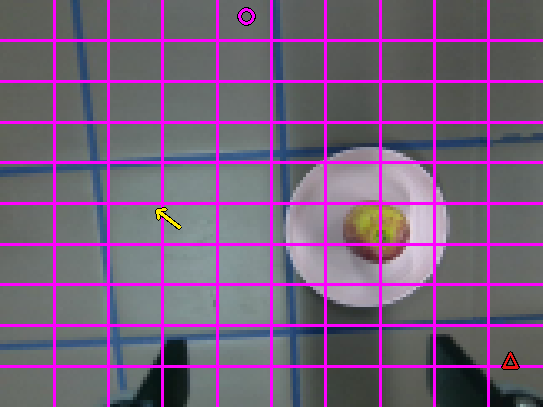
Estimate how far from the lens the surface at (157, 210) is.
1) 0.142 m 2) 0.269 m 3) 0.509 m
3) 0.509 m
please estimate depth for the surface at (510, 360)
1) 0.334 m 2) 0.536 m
2) 0.536 m
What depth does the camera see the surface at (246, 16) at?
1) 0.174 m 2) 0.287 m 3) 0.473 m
3) 0.473 m
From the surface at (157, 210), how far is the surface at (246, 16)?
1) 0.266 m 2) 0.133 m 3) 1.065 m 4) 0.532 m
1) 0.266 m
